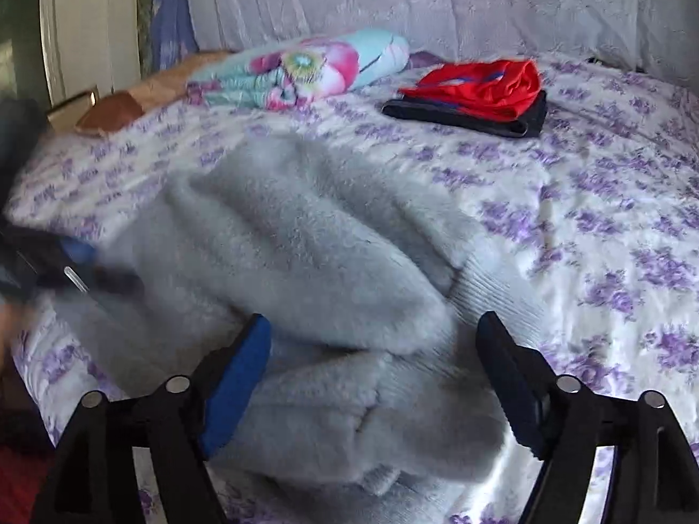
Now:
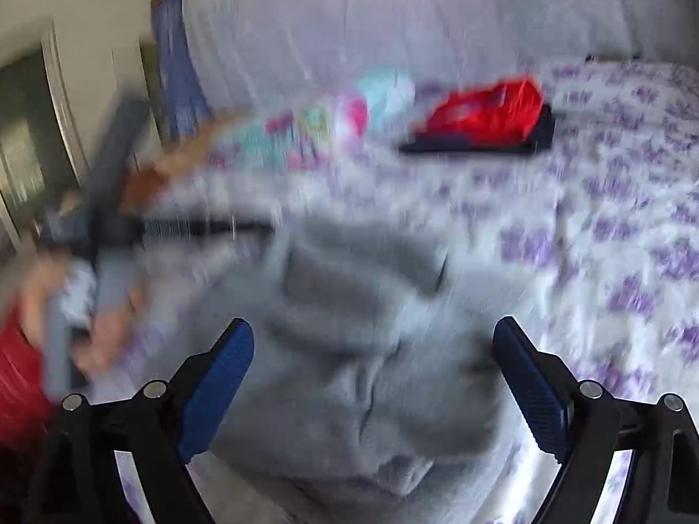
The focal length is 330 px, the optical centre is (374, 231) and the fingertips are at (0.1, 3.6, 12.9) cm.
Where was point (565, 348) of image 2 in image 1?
[545, 331]
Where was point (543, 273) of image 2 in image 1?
[525, 251]
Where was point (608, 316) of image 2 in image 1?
[589, 306]
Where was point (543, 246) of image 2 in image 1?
[526, 225]
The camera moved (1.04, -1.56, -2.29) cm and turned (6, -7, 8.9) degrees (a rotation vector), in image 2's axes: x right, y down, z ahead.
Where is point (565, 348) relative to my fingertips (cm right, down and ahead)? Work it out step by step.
In image 1: (545, 331)
Lens distortion: too large to triangulate
Depth by eye ≈ 18.0 cm
Right of the camera ≈ 12.5 cm
Down from the camera ≈ 7.6 cm
Offset = (right, down, depth) - fingertips = (12.5, 7.6, 18.0) - (0.1, 3.6, 12.9) = (12.4, 4.0, 5.1) cm
If I closed now, would that point be between the fingertips? no
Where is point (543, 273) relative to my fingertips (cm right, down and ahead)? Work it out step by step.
In image 1: (525, 251)
Lens distortion: too large to triangulate
Depth by eye ≈ 24.6 cm
Right of the camera ≈ 14.0 cm
Down from the camera ≈ 3.4 cm
Offset = (right, down, depth) - fingertips = (14.0, 3.4, 24.6) - (0.1, 3.6, 12.9) = (13.9, -0.2, 11.7) cm
If I closed now, would that point be between the fingertips? no
